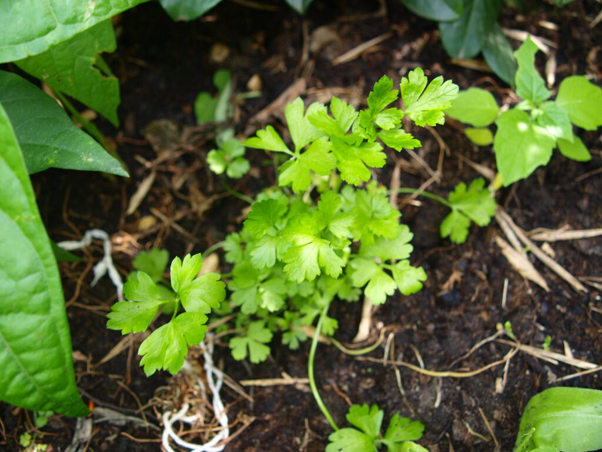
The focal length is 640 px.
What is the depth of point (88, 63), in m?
0.327
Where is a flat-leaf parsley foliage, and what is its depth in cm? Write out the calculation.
Location: (333, 223)
Endpoints: (251, 360), (417, 69)
Apparent span = √((417 − 251)² + (360 − 69)²) = 335 px
True span ≈ 16.0 cm
Depth = focal length × true span / apparent span = 640 × 16.0 / 335 = 30.6 cm
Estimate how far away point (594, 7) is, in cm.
40.7
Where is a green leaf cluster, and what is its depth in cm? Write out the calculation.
Location: (180, 323)
Endpoints: (140, 364), (200, 255)
Apparent span = √((200 − 140)² + (364 − 255)²) = 124 px
True span ≈ 5.5 cm
Depth = focal length × true span / apparent span = 640 × 5.5 / 124 = 28.4 cm
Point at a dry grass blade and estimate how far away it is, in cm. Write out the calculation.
Location: (538, 252)
Endpoints: (495, 212), (585, 292)
Apparent span = √((585 − 495)² + (292 − 212)²) = 120 px
True span ≈ 6.8 cm
Depth = focal length × true span / apparent span = 640 × 6.8 / 120 = 36.3 cm
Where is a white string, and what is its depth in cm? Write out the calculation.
Location: (104, 261)
Endpoints: (83, 234), (123, 300)
Apparent span = √((123 − 83)² + (300 − 234)²) = 77 px
True span ≈ 4.5 cm
Depth = focal length × true span / apparent span = 640 × 4.5 / 77 = 37.4 cm
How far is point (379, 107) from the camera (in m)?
0.281
